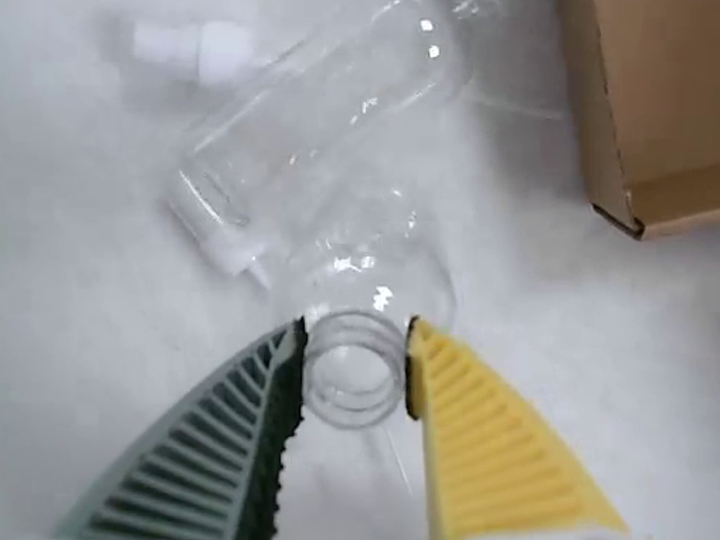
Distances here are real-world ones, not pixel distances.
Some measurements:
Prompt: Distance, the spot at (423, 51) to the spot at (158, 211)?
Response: 10.8 cm

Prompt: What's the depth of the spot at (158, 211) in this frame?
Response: 22.9 cm

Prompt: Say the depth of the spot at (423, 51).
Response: 20.9 cm

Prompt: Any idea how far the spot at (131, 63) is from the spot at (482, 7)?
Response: 11.8 cm

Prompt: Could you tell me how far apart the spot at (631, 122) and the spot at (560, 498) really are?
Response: 16.2 cm

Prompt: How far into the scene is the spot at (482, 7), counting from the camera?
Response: 20.4 cm

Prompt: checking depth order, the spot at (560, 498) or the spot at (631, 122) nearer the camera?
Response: The spot at (560, 498)

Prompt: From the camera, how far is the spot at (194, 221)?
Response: 23.0 cm

